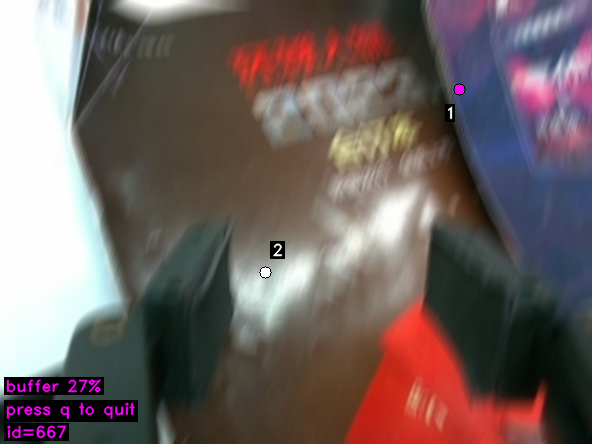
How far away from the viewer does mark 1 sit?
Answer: 164 millimetres.
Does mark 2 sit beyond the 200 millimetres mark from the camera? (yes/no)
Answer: No.
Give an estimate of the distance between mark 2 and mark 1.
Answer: 110 millimetres.
